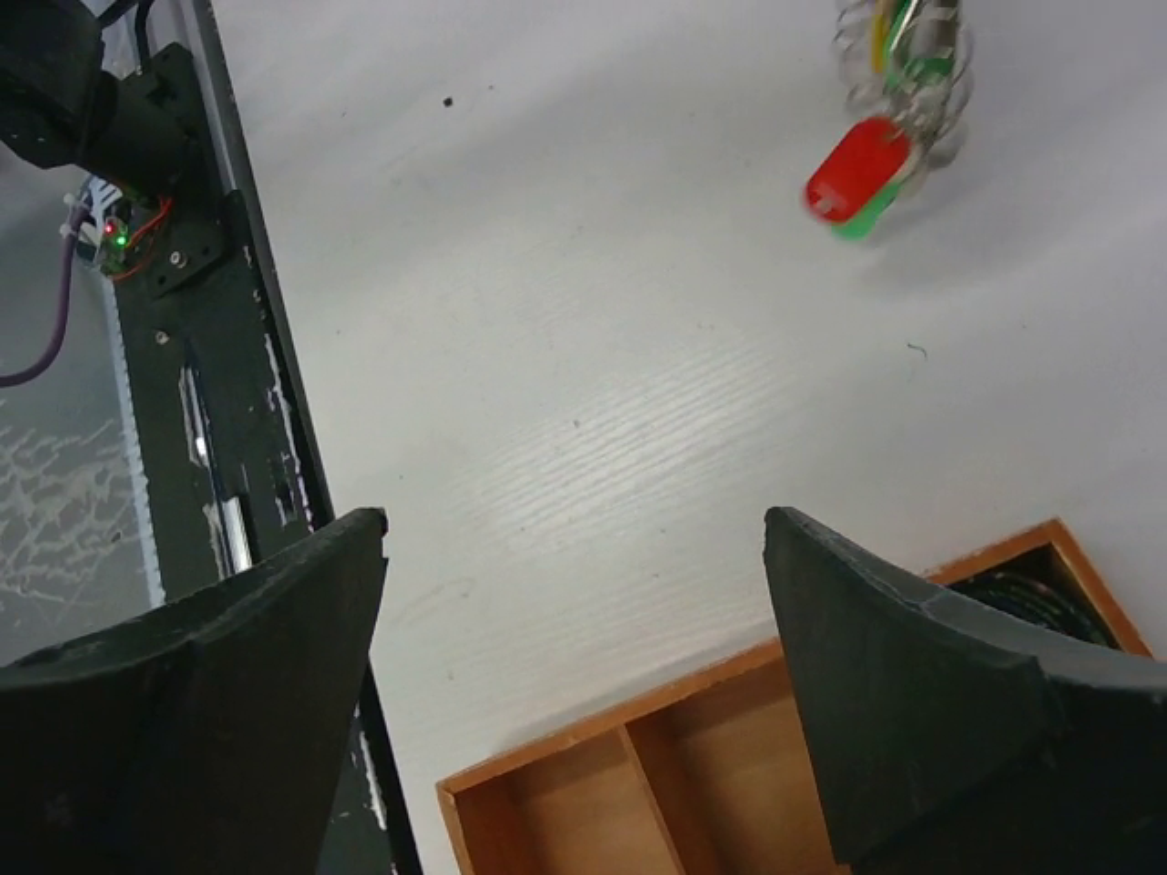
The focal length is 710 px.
<question>Would a small pan to the right move the red tag located at (872, 154) closer to the edge of the picture?
(A) yes
(B) no</question>
<answer>(B) no</answer>
<question>After a vertical flip of this frame, where would the red tag located at (872, 154) appear: left or right?
(A) left
(B) right</question>
<answer>(B) right</answer>
